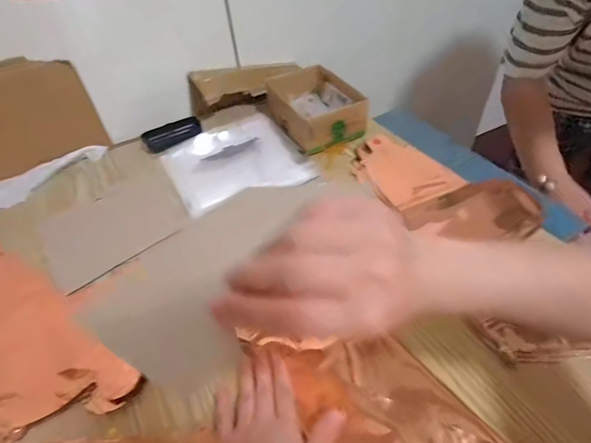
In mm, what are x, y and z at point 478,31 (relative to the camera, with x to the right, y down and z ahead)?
(530, -552, 1038)

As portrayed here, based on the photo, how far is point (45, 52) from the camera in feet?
1.95

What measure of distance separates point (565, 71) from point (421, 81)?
0.61 meters

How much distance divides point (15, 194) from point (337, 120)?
1.851 ft

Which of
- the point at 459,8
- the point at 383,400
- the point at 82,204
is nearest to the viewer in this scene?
the point at 383,400

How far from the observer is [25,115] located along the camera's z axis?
23.95 inches

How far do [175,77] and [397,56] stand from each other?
967 millimetres

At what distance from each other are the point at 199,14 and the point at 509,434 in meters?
0.78

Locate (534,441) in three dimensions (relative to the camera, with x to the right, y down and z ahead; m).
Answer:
(0.215, 0.198, 0.321)

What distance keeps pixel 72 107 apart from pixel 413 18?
110.9 centimetres

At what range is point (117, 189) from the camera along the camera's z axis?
24.03 inches

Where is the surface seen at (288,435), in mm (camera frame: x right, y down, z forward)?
(-6, 198, 330)

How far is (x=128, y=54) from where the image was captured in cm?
66.6

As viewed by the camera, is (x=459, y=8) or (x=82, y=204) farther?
(x=459, y=8)

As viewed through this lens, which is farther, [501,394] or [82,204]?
[82,204]

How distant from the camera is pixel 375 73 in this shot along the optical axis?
149.1cm

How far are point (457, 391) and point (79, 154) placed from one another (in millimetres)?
713

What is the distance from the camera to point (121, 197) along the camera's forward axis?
1.957 ft

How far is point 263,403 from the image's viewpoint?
1.141 feet

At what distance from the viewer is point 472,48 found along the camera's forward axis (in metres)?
1.10

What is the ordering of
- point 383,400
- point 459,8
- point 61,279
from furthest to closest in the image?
point 459,8 > point 61,279 > point 383,400

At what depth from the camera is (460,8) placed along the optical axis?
105.5cm

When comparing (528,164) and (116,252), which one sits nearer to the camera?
(116,252)
